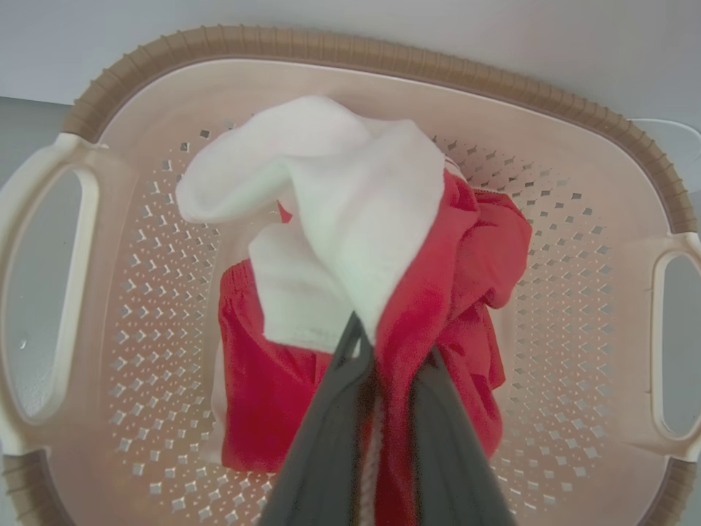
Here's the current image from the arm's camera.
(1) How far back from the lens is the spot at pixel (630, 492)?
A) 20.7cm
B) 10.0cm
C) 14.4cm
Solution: C
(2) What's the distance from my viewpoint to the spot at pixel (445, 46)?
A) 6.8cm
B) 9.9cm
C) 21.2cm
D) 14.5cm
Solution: D
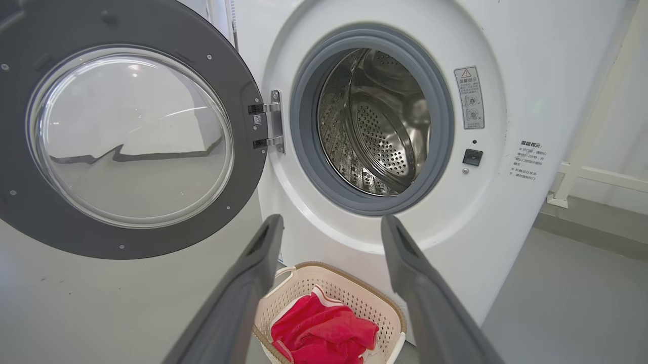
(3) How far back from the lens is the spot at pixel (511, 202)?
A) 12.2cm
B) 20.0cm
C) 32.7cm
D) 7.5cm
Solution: C
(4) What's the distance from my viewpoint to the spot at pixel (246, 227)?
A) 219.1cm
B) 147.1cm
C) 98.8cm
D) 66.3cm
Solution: C
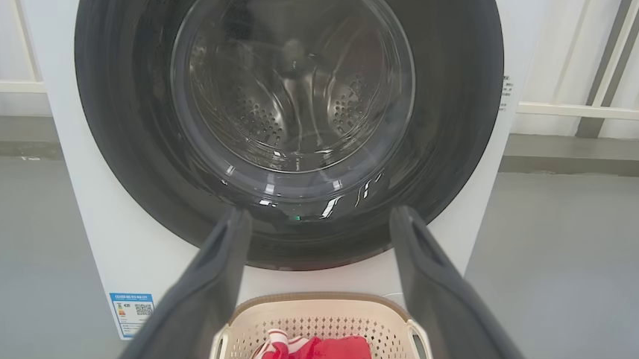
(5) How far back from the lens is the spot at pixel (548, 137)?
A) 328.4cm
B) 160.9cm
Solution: B
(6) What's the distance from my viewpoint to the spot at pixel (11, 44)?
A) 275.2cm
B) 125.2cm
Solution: B
